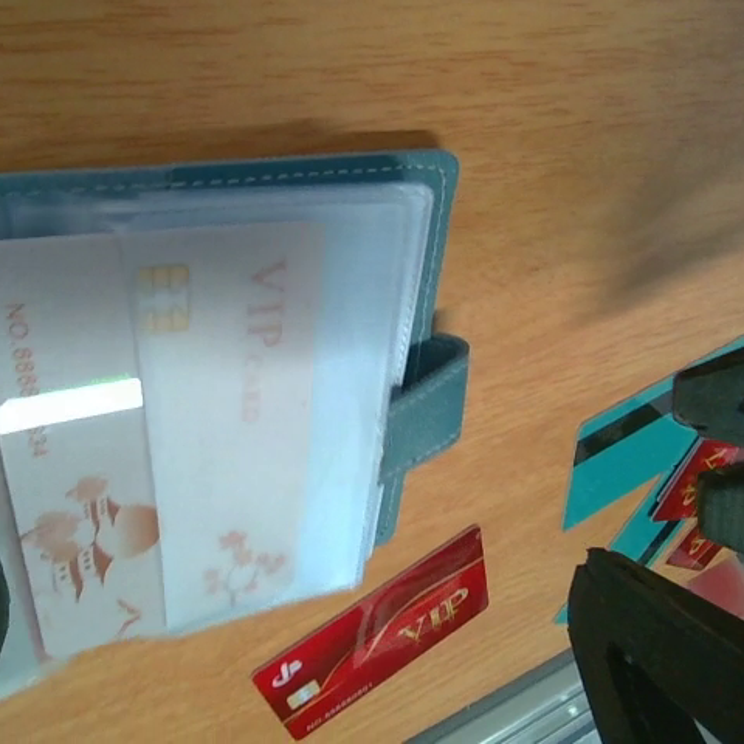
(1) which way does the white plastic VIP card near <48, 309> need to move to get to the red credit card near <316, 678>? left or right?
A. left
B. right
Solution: B
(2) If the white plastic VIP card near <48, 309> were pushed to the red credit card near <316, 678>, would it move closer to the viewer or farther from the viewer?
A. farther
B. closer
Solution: A
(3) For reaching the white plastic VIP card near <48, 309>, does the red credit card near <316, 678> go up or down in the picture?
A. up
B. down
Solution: A
